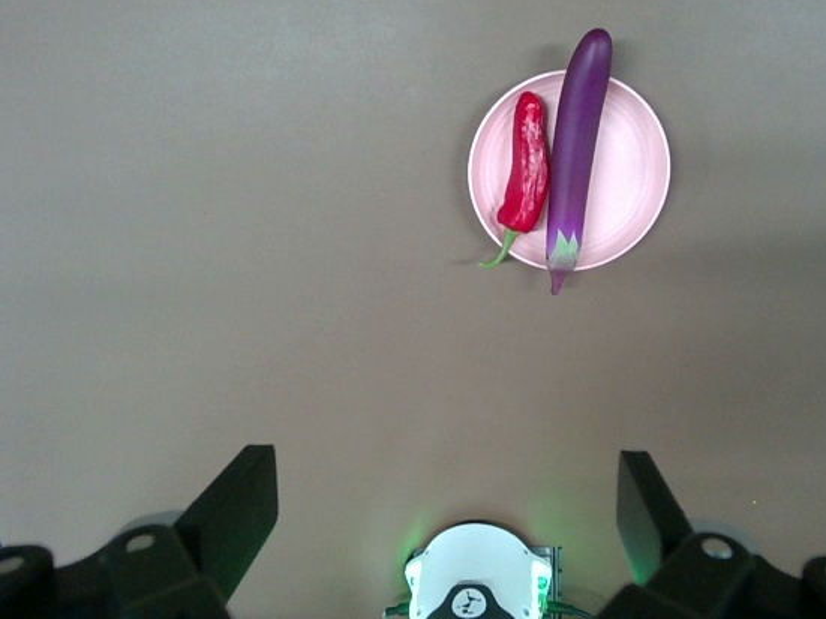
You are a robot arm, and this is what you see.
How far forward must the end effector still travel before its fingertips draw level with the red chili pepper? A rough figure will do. 41 cm or so.
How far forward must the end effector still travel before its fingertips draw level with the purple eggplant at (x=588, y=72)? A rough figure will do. 36 cm or so.
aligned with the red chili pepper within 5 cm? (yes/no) no
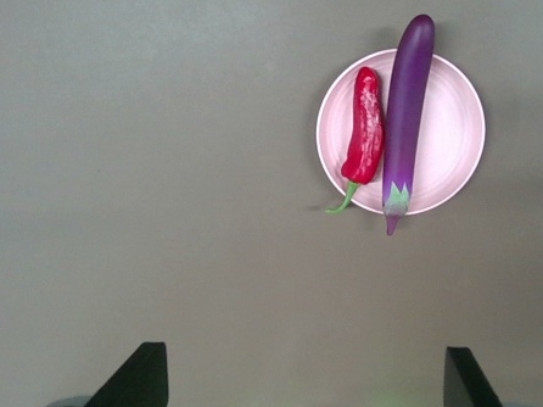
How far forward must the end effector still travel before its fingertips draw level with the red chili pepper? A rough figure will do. 39 cm or so.
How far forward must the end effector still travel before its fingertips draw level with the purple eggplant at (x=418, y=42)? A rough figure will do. 34 cm or so.
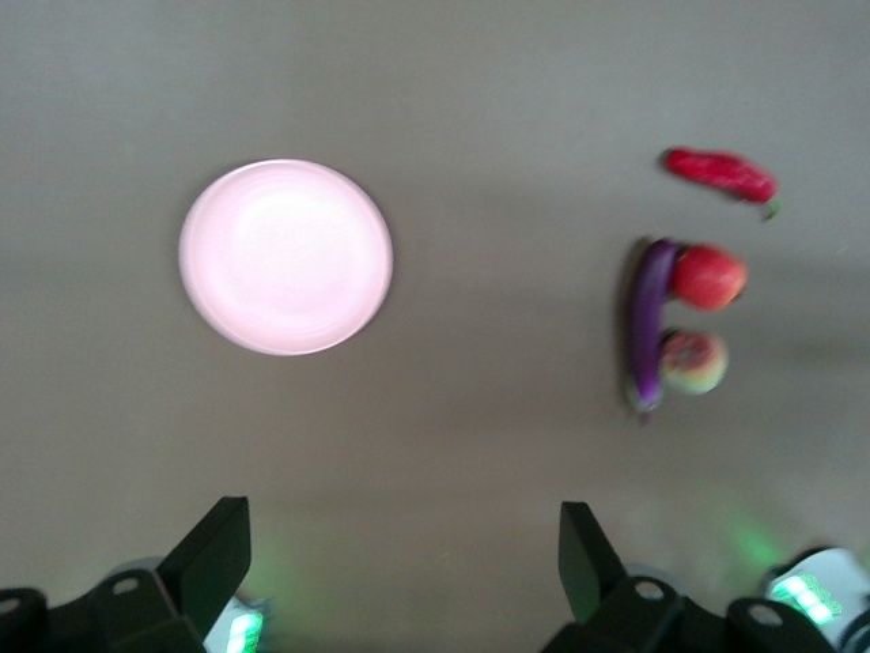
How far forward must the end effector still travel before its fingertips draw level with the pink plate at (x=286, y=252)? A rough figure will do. 39 cm or so.
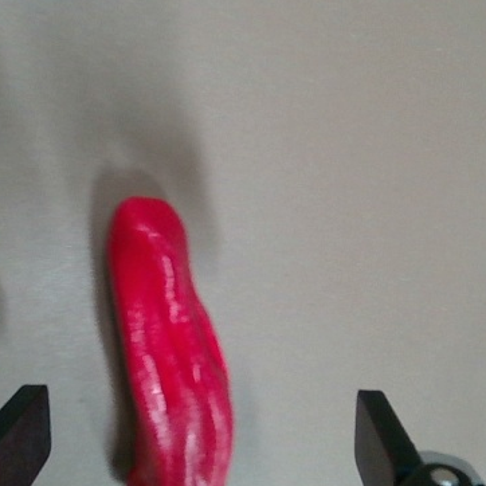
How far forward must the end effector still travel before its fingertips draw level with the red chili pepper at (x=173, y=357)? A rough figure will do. 1 cm or so.
